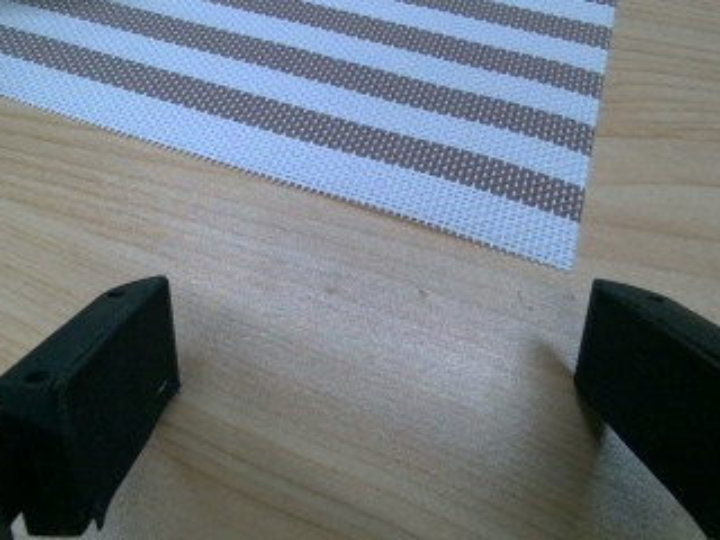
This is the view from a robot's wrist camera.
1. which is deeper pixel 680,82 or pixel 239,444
pixel 680,82
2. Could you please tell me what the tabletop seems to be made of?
Wood or wood-effect laminate
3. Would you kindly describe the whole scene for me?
A striped white and greyish-brown woven mat lies on a light wood-grain surface, reaching in from the top of the view. Two dark gripper fingers come in from the lower left and lower right, with nothing held between them.
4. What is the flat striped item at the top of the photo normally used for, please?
Protecting a table during meals
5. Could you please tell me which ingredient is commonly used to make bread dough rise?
Yeast
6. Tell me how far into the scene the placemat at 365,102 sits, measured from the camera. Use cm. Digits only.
13.9
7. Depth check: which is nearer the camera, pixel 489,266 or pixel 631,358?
pixel 631,358
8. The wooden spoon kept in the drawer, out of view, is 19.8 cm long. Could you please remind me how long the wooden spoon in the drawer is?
19.8 cm
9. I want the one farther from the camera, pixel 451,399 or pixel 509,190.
pixel 509,190
